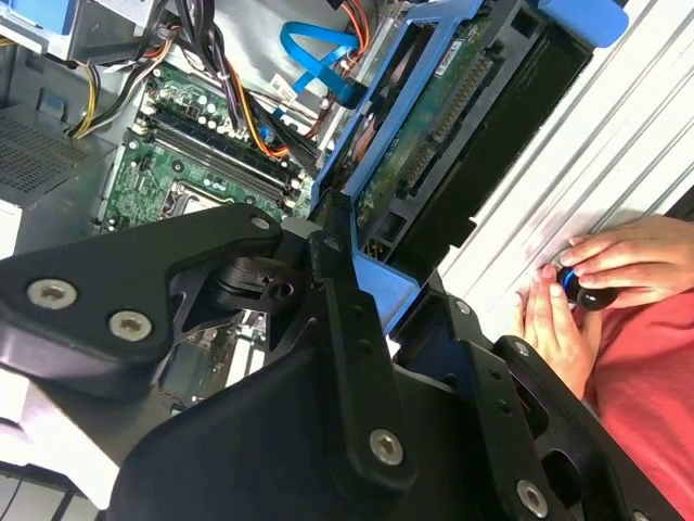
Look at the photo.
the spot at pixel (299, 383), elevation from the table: 37 centimeters
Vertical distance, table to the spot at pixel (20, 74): 0 centimeters
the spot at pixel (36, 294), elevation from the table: 37 centimeters
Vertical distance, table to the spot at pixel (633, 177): 0 centimeters
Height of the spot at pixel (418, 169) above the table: 31 centimeters
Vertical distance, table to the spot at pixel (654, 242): 6 centimeters
